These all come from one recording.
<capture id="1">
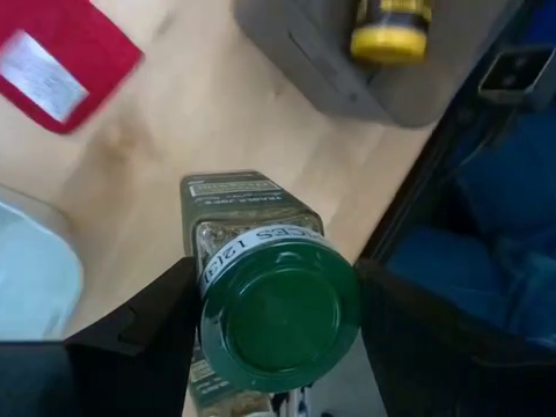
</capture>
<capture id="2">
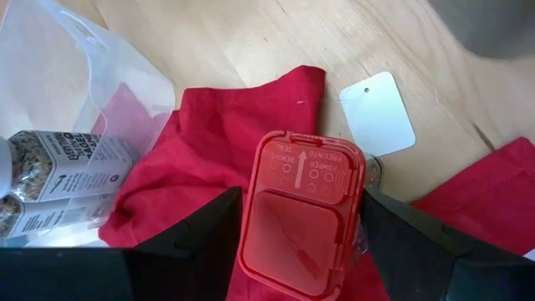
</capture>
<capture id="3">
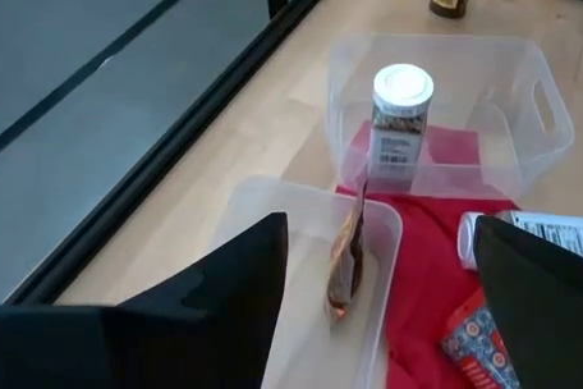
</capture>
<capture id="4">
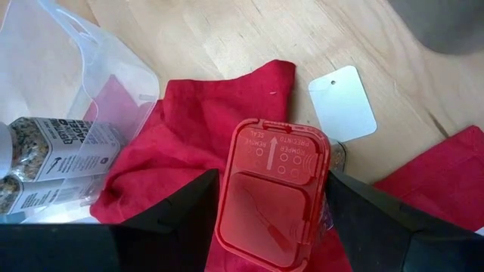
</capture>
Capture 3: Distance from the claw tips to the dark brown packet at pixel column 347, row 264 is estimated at 6.6in.
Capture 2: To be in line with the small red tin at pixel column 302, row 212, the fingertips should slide 0.1in right.
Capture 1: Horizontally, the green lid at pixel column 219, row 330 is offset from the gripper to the left.
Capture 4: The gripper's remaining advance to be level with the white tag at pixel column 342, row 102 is 3.0in.
